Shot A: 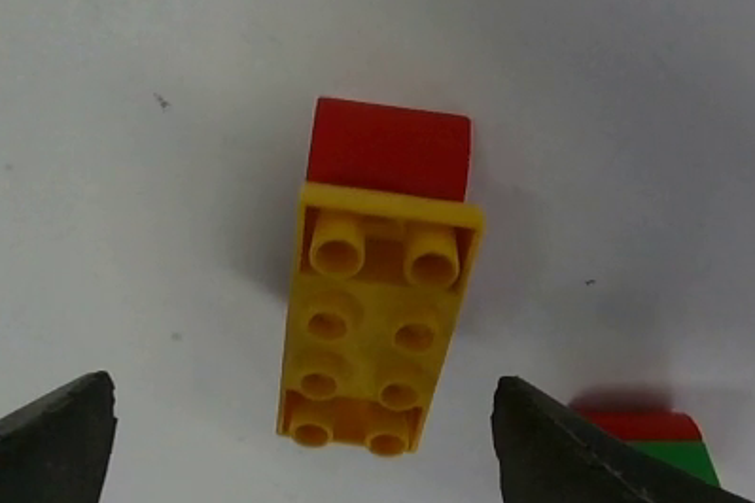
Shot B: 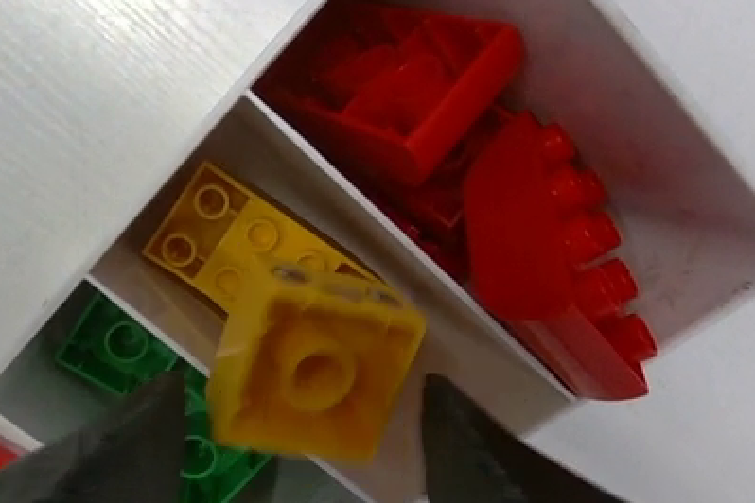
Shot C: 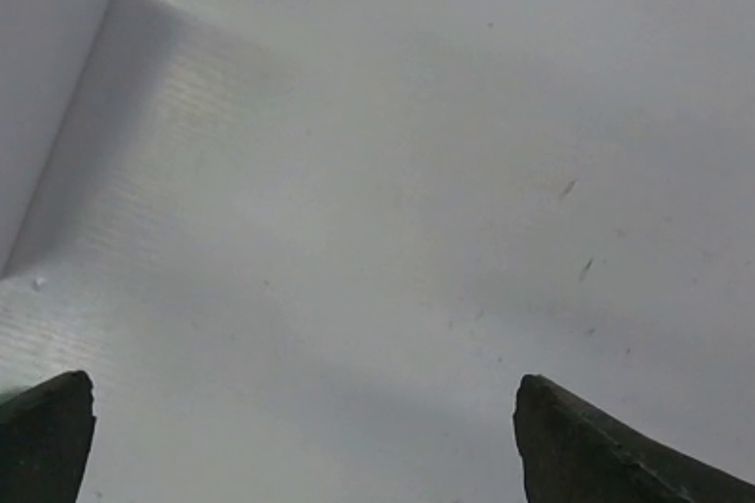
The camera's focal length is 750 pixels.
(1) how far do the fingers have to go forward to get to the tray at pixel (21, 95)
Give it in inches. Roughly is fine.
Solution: 5 inches
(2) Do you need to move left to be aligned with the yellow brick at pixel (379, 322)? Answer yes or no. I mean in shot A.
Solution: No
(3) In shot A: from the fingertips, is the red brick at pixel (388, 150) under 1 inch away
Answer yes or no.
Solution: No
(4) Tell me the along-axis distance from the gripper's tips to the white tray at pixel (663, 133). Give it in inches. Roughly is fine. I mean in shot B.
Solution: 1 inch
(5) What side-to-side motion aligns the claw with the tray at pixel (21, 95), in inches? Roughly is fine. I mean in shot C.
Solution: 4 inches to the left
